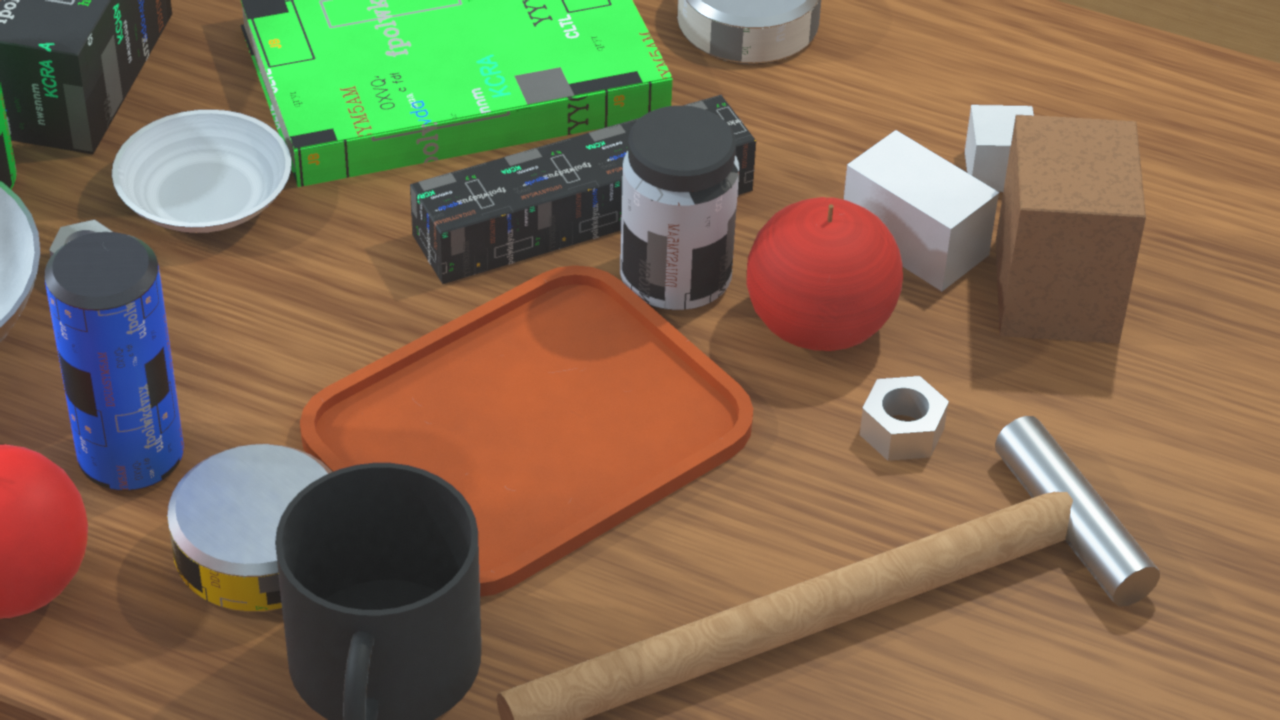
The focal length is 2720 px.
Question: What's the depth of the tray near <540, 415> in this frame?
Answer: 1.40m

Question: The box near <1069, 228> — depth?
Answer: 1.40m

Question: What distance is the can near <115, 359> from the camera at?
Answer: 1.29m

